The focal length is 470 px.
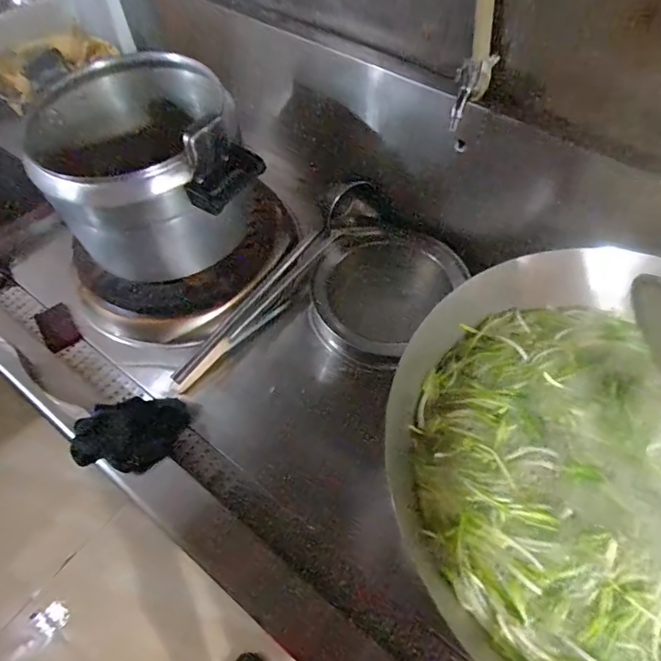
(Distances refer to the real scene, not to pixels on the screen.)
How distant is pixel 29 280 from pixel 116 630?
0.99 meters

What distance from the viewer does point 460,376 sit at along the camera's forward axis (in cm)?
63.0

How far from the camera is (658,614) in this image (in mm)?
489

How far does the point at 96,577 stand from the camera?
1332mm

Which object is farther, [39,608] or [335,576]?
[39,608]

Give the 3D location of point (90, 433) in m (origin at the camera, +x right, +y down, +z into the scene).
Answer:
(-0.361, 0.155, 0.702)

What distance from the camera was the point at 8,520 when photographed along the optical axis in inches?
50.49

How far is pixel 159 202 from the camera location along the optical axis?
0.74 m

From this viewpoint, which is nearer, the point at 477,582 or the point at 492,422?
the point at 477,582

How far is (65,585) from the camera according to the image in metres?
1.31

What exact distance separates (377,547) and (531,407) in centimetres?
38.9

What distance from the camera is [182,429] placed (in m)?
0.78

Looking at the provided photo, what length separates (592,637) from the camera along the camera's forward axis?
481 mm

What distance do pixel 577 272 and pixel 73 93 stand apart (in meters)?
0.86

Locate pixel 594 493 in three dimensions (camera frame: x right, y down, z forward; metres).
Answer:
(0.314, 0.194, 0.557)

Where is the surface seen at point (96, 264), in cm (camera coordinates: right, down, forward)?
(-42.4, -12.0, 84.7)

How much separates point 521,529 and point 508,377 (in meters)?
0.19

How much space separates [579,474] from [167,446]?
0.59 m

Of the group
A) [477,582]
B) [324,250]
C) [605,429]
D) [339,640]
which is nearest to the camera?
[477,582]

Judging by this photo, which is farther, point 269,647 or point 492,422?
point 269,647

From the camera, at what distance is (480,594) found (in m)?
0.50

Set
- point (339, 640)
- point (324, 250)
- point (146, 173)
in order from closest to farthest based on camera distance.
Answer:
point (146, 173)
point (339, 640)
point (324, 250)

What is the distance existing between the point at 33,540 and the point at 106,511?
0.19 m
